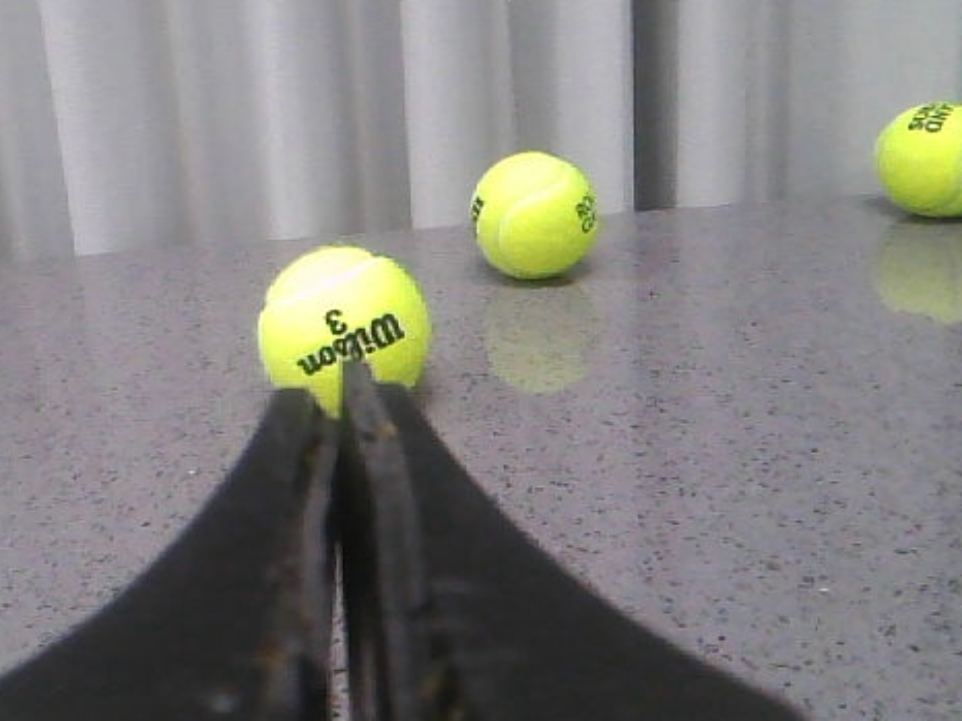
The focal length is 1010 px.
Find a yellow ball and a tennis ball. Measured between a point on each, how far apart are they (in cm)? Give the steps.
Yellow ball: pixel (936, 151), depth: about 55.8 cm
Tennis ball: pixel (531, 205), depth: about 51.4 cm
Offset across the image: about 23.0 cm
Depth offset = 55.8 - 51.4 = 4.4 cm
Distance = sqrt(offset across the image^2 + depth offset^2) = sqrt(23.0^2 + 4.4^2) = 23.4 cm
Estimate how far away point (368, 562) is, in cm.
9.5
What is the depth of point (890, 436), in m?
0.348
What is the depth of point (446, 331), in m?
0.481
